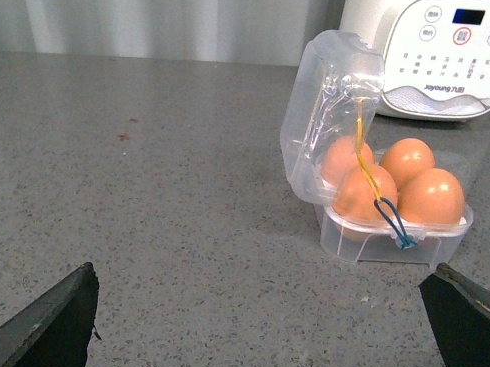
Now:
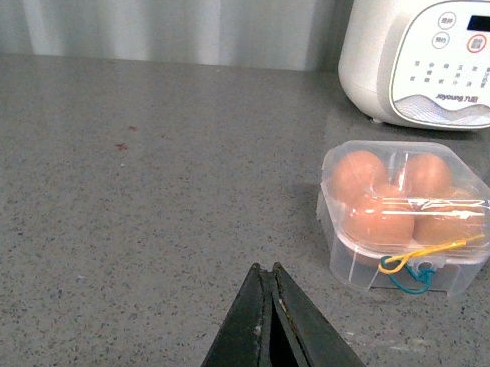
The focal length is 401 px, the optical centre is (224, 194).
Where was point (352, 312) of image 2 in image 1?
[340, 282]
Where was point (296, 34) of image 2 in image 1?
[292, 30]
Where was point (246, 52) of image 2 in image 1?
[243, 48]
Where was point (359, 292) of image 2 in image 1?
[347, 265]
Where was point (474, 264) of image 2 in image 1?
[453, 237]
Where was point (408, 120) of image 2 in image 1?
[398, 110]
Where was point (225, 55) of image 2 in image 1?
[223, 52]
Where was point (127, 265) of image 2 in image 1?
[130, 242]
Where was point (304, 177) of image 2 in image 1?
hidden
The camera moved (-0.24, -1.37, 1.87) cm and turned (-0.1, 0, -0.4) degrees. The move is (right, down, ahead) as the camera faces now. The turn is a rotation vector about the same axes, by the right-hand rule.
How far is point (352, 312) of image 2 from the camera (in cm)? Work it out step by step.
Same point in image 1: (340, 282)
Lens distortion: small
Corrected for the turn = (340, 282) rotated by (0.1, 0, 0.4) degrees = (339, 282)
Disparity in y = 282 - 312 = -30 px
Pixels from centre = 282 - 194 = 88 px
Depth = (focal length · move down - pixels from centre · move ahead) / disparity = (401 · (-1.37) - 88 · 1.87) / (-30) = (-549.37 - 164.56) / (-30) = -713.93 / (-30) = 23.8 cm
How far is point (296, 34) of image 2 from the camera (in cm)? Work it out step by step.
Same point in image 1: (292, 30)
Lens distortion: small
Corrected for the turn = (292, 30) rotated by (0.1, 0, 0.4) degrees = (293, 30)
Disparity in y = 30 - 34 = -4 px, too small to triangulate
Depth ≈ 67.4 cm
